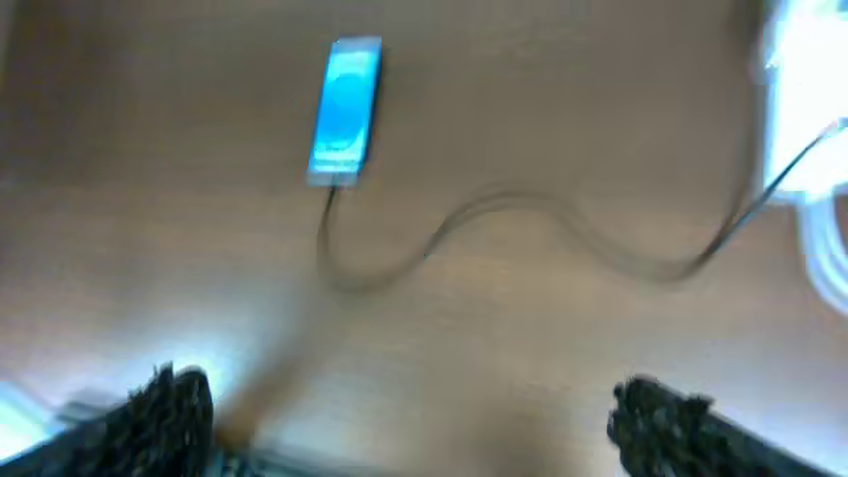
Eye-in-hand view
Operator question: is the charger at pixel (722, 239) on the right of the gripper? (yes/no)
yes
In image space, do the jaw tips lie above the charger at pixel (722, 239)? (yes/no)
no
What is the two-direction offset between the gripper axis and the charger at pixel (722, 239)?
right 27.5cm, then down 9.3cm
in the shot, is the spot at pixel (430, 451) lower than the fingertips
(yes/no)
yes
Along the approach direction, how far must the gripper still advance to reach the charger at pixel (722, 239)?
28.5cm
